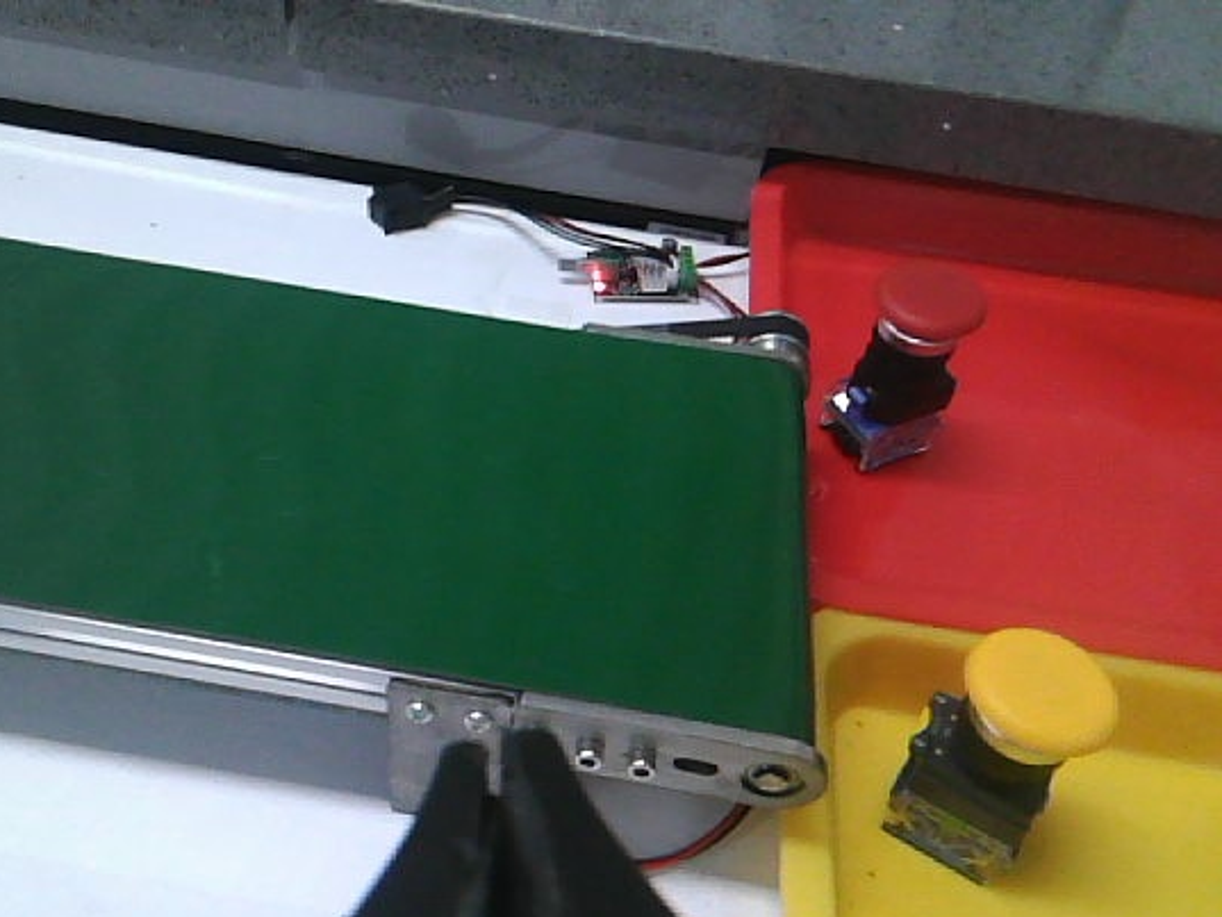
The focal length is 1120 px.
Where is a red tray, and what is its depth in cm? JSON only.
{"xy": [1066, 499], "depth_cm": 43.5}
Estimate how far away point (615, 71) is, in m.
0.487
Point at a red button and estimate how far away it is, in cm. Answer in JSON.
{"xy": [934, 301], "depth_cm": 38.9}
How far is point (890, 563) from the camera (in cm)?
41.0
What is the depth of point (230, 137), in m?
0.564
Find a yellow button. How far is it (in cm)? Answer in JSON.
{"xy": [1045, 699], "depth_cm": 28.5}
